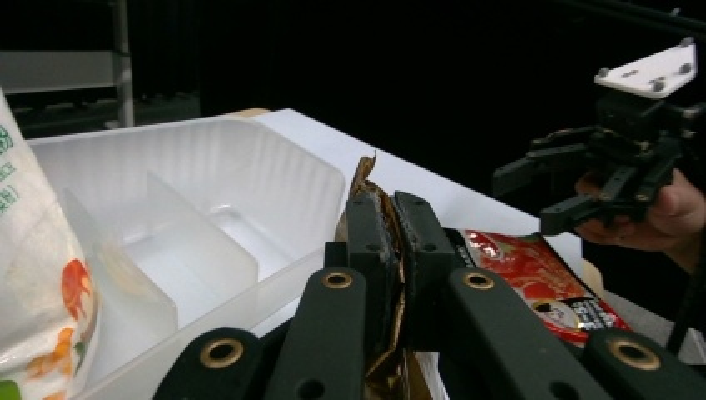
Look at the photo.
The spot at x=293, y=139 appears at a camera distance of 54cm.
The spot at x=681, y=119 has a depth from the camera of 26cm.
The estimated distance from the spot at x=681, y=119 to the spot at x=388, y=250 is 30cm.
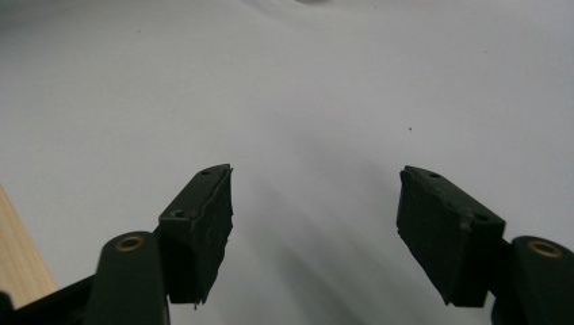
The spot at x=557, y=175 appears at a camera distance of 13cm.
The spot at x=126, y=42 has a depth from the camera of 22cm.
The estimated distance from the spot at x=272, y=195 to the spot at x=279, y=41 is 12cm.
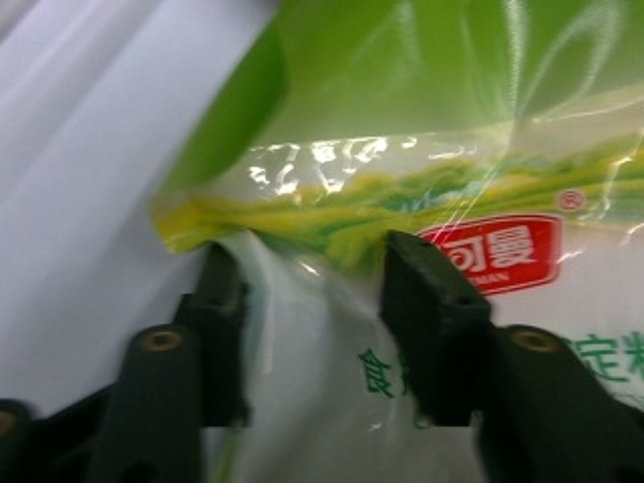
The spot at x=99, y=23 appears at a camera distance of 12cm.
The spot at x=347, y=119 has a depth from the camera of 11cm.
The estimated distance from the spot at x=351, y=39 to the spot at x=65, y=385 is 11cm.
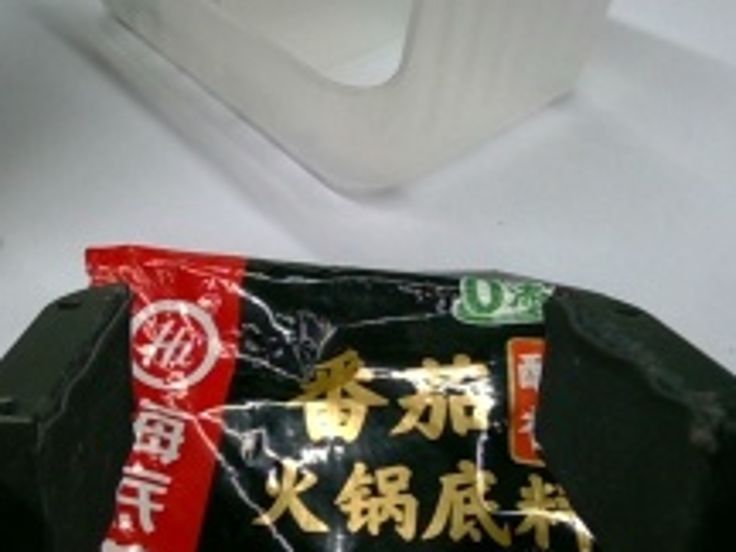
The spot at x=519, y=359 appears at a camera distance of 19cm.
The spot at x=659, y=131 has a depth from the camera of 31cm.
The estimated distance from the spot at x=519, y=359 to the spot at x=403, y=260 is 8cm.
